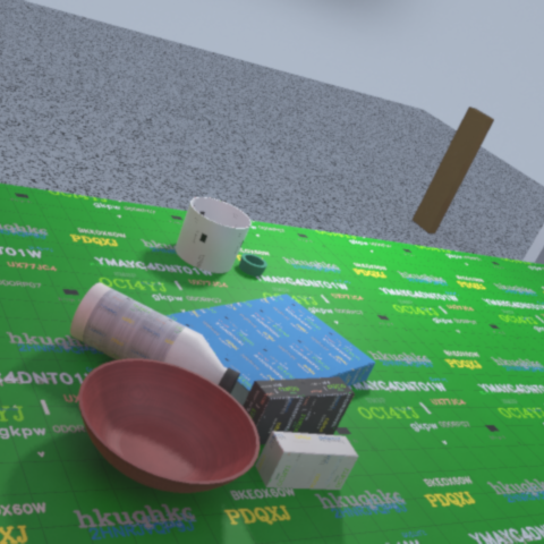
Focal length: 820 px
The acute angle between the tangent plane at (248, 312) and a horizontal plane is 0 deg.
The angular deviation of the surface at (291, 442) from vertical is 90 deg.
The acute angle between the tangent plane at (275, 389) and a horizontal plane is 0 deg.
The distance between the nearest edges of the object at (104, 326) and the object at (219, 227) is 255 mm.
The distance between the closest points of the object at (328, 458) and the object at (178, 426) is 18 mm.
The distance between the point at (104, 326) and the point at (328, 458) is 257 mm.
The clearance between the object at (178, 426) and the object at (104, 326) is 8 mm.
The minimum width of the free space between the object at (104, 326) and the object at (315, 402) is 19 mm.
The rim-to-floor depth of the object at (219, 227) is 66 mm.
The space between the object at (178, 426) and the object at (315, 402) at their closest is 21 mm.
